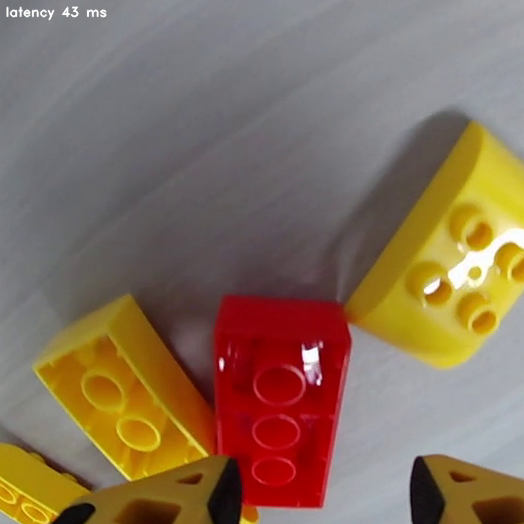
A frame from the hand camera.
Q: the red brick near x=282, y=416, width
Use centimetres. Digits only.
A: 3.1
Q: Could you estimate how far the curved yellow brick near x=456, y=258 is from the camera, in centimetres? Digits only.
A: 9.7
